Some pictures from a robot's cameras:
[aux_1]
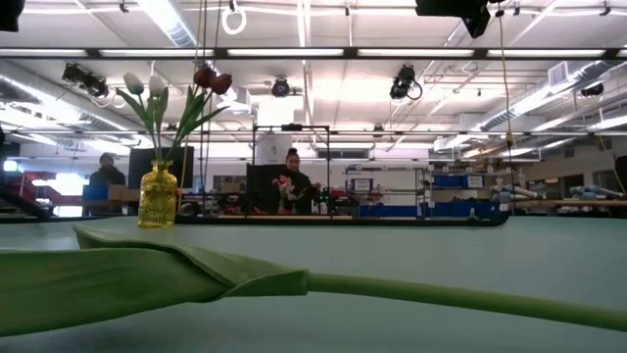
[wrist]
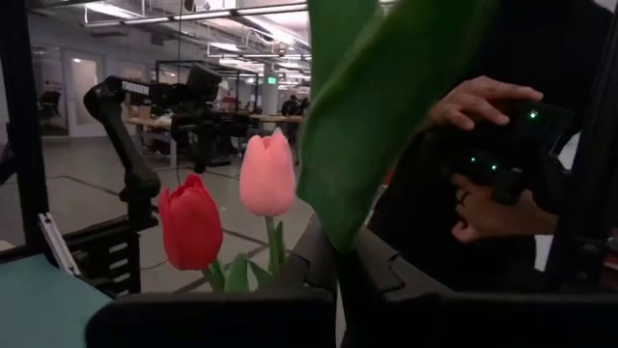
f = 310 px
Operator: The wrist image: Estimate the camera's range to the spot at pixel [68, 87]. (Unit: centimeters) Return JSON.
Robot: {"result_cm": 510.7}
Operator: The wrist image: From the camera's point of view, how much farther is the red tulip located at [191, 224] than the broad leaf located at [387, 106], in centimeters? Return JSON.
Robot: {"result_cm": 9.6}
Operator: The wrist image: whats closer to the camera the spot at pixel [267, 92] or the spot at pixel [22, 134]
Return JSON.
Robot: {"result": "spot at pixel [22, 134]"}
